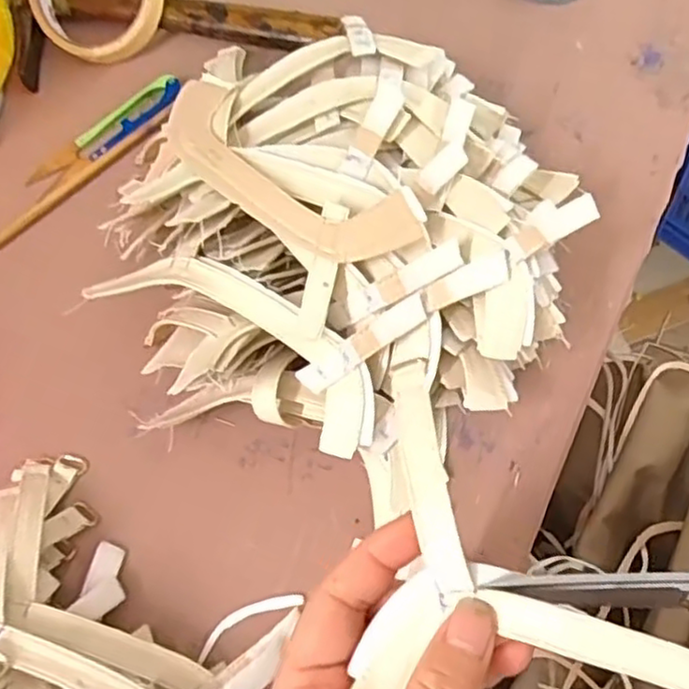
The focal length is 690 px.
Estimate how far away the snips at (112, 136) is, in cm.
45.4
